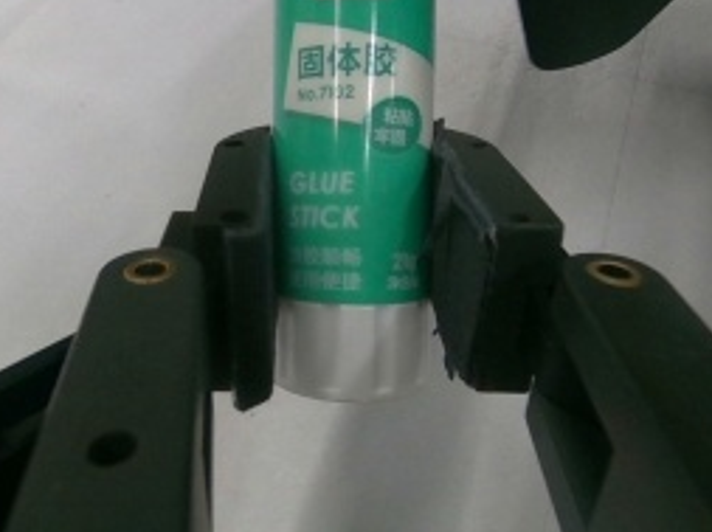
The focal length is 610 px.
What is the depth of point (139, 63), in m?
0.23
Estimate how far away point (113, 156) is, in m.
0.20
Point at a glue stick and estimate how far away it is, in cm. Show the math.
Position in the image: (353, 21)
Opposite edges: (273, 149), (425, 151)
Span in the image = sqrt((425 - 273)^2 + (151 - 149)^2) = 152 px
Physical span ≈ 2.1 cm
Depth = focal length * physical span / span in the image = 610 * 2.1 / 152 = 8.4 cm
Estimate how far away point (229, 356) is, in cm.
7.9
